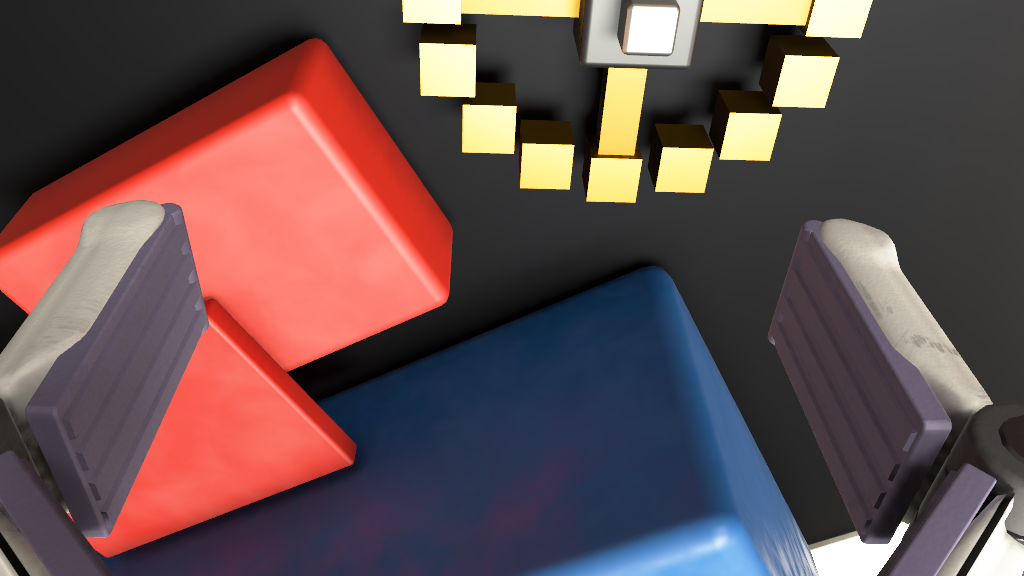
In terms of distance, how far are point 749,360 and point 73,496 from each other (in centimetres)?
56.5

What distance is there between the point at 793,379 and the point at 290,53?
1.247ft

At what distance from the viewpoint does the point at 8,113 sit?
479 mm

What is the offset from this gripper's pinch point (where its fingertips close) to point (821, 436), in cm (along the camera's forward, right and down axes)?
(-1.4, 4.9, 2.5)

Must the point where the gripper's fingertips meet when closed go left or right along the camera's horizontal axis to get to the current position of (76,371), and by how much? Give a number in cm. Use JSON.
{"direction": "left", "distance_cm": 4.8}

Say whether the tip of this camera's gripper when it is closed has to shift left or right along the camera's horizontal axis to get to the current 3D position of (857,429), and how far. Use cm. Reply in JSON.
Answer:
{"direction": "right", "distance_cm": 5.0}

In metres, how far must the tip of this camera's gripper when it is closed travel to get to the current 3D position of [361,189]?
0.302

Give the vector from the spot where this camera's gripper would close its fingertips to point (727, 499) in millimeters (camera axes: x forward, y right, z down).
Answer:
(264, 107, 106)

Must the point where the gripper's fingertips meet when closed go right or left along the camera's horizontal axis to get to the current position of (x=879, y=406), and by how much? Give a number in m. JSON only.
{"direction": "right", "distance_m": 0.050}

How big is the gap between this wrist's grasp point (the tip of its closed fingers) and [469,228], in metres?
0.402

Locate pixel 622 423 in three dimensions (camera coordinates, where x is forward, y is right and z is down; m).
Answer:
(0.458, 0.061, 0.075)

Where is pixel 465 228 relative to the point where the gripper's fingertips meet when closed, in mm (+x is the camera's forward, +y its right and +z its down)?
(400, -27, -36)

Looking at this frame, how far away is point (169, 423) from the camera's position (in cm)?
50.1

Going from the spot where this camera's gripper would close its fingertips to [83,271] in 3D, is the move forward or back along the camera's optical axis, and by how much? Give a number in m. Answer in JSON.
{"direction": "back", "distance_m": 0.025}

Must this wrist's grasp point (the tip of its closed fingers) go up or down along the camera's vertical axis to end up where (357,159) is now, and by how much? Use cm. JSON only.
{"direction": "up", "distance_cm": 6.4}

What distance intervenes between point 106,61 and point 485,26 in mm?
213

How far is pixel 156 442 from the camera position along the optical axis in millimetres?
512

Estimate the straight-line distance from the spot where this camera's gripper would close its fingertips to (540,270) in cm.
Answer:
42.3

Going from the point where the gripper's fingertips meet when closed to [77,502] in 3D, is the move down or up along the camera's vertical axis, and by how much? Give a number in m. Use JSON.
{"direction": "down", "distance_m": 0.029}

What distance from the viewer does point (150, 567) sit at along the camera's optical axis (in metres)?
0.570
